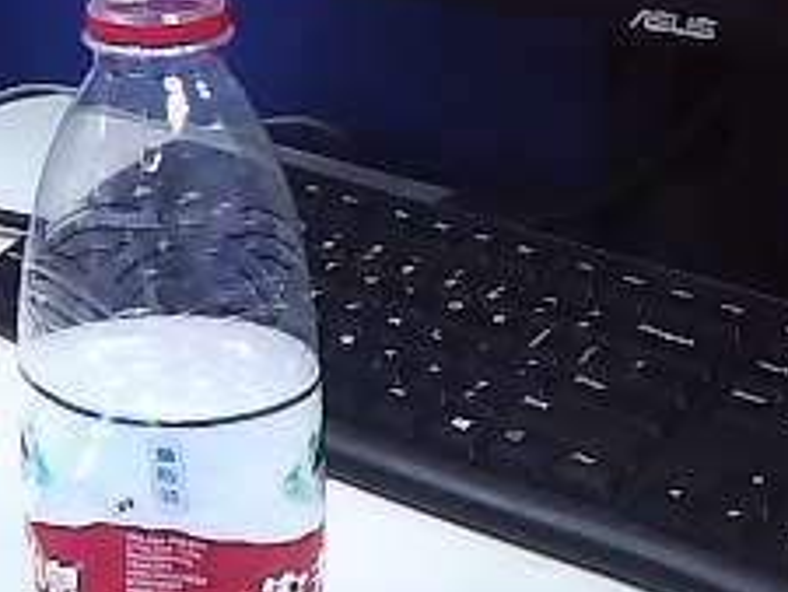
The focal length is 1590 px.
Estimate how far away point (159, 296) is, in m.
0.349
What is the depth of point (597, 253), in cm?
62.0
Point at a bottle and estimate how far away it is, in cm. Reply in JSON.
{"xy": [173, 429], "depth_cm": 36.3}
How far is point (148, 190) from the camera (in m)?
0.341
